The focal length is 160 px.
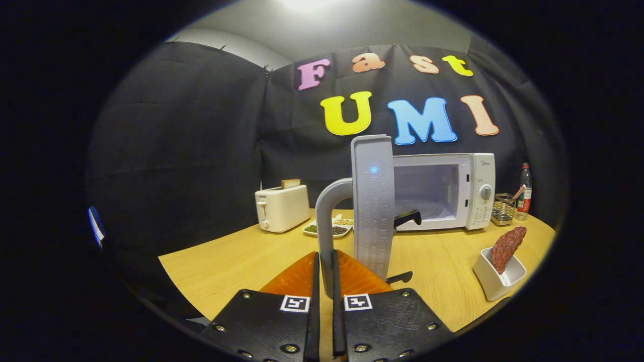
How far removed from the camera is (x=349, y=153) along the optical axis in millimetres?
780

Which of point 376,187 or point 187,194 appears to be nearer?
point 376,187

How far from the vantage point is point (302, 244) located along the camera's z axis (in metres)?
0.400

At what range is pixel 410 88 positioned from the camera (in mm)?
634

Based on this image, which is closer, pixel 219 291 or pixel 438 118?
pixel 219 291

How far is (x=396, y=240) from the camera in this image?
358 mm

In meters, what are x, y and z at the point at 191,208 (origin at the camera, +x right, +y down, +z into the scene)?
(-0.598, 0.105, 0.541)

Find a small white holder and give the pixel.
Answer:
[495, 284]

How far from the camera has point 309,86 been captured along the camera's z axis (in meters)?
0.848

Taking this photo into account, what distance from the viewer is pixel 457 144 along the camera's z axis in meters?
0.553

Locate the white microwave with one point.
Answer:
[480, 190]

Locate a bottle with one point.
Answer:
(526, 193)

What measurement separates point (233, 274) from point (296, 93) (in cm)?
109.1

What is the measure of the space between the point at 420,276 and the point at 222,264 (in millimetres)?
409

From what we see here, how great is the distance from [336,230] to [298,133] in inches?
26.15

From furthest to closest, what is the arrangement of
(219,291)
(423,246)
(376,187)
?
(423,246) > (219,291) > (376,187)

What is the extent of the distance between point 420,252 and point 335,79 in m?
1.059

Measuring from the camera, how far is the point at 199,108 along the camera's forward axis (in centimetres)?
53.5

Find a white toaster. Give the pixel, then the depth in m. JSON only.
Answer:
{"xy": [282, 207], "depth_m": 0.482}

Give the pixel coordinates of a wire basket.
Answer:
(503, 208)

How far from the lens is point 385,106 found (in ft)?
2.301

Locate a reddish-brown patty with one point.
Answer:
[508, 243]

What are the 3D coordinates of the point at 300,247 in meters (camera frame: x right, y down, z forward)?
(-0.066, 0.171, 0.386)
